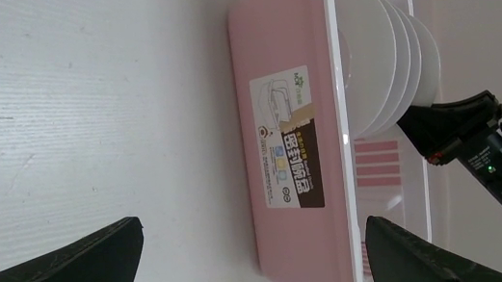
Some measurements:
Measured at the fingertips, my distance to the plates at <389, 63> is 11.2 in.
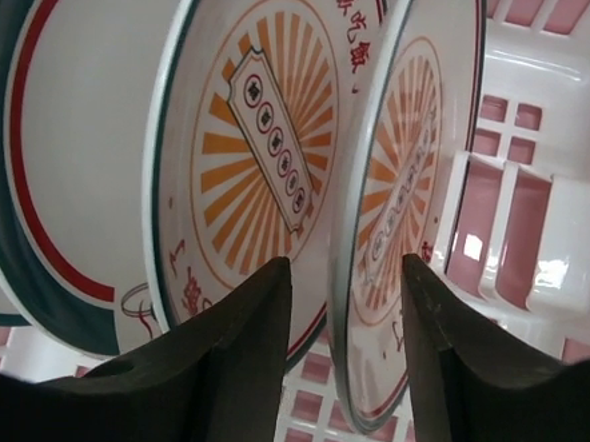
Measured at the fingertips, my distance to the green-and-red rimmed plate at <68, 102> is 3.8 in.
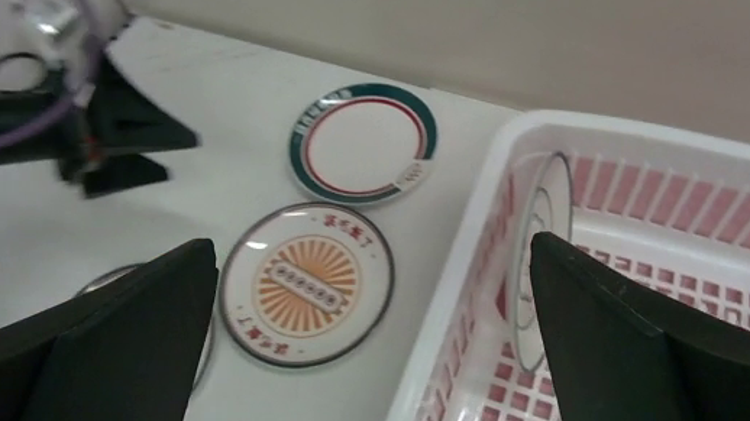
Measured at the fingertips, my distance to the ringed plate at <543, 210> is 14.3 in.
